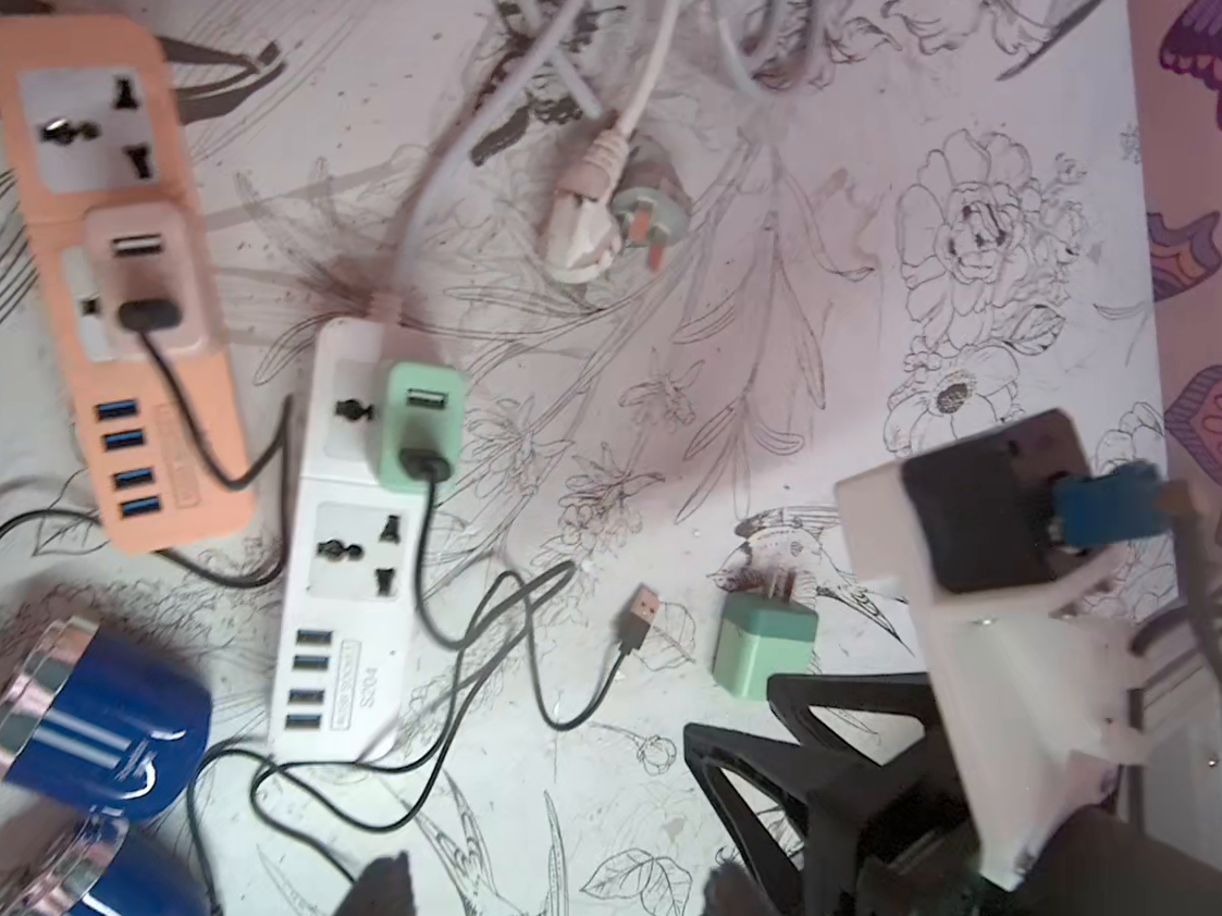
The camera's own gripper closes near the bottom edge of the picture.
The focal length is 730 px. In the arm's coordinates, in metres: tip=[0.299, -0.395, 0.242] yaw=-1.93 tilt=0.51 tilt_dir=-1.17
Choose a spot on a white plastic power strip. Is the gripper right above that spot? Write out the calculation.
White plastic power strip: at (345, 643)
Going straight down, the gripper lands at: (364, 564)
Offset right in the picture ≈ -0.007 m
Offset up in the picture ≈ -0.028 m
Picture right, in the arm's axes = (cos(yaw), sin(yaw)) = (cos(-1.93), sin(-1.93)) = (-0.352, -0.936)
Picture up, in the arm's axes = (-sin(yaw), cos(yaw)) = (0.936, -0.352)
Move = offset right × picture right + offset up × picture up = -0.007 × (-0.352, -0.936) + (-0.028) × (0.936, -0.352) = (-0.024, 0.016) m
New position = tip + move = (0.299, -0.395) + (-0.024, 0.016) = (0.275, -0.379) m
Length of the move = √((-0.024)² + 0.016²) = 0.029 m
Lined up (within 0.02 m)? 0.029 ≥ 0.02, so no
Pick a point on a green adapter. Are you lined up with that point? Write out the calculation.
Green adapter: at (765, 629)
Going straight down, the gripper lands at: (364, 564)
Offset right in the picture ≈ 0.188 m
Offset up in the picture ≈ -0.047 m
Picture right, in the arm's axes = (cos(yaw), sin(yaw)) = (cos(-1.93), sin(-1.93)) = (-0.352, -0.936)
Picture up, in the arm's axes = (-sin(yaw), cos(yaw)) = (0.936, -0.352)
Move = offset right × picture right + offset up × picture up = 0.188 × (-0.352, -0.936) + (-0.047) × (0.936, -0.352) = (-0.110, -0.159) m
New position = tip + move = (0.299, -0.395) + (-0.110, -0.159) = (0.189, -0.554) m
Length of the move = √((-0.110)² + (-0.159)²) = 0.193 m
Lined up (within 0.02 m)? 0.193 ≥ 0.02, so no
